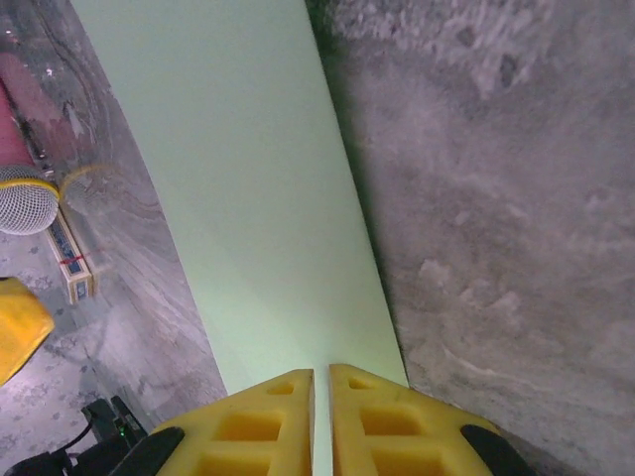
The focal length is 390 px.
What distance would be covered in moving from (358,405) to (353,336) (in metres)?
0.015

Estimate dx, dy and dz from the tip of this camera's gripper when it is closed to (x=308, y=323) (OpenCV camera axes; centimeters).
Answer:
(-0.4, -1.5, 0.0)

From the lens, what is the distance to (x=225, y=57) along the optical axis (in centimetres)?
8.2

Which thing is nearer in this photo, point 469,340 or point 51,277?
point 469,340

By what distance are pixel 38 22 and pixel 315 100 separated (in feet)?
0.665

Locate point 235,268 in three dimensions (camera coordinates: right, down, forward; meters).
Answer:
(-0.024, 0.009, 0.113)

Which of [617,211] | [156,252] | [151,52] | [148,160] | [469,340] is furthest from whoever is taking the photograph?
[156,252]

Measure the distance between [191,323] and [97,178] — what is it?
10.0 centimetres

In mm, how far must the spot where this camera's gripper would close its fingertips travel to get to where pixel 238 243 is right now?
43

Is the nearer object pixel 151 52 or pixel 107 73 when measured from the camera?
pixel 151 52

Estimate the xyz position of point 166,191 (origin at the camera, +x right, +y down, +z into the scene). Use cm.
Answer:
(-5.2, -1.6, 13.3)

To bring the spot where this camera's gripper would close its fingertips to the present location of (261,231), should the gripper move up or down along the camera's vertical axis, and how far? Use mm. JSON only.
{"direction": "up", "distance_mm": 37}

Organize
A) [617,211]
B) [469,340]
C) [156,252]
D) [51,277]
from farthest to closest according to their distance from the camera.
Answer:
[51,277] > [156,252] > [469,340] > [617,211]

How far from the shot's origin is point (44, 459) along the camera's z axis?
41.7cm

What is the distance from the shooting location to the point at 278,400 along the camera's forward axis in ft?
0.239

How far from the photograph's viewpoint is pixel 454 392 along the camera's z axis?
6.7 cm

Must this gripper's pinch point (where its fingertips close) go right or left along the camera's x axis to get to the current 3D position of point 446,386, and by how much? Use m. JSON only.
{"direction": "right", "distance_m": 0.022}

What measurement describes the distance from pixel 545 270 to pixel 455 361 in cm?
2.4

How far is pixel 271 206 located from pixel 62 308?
0.736 metres

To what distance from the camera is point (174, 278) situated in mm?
165

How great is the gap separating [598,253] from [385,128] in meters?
0.033

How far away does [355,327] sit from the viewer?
0.264 feet

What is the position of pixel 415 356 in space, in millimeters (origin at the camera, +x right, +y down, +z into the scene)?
(18, 22, 72)

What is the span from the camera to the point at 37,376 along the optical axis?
25.65 inches

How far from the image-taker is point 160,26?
9.8 centimetres

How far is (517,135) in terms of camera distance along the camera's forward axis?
0.046 m

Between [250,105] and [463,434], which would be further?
[250,105]
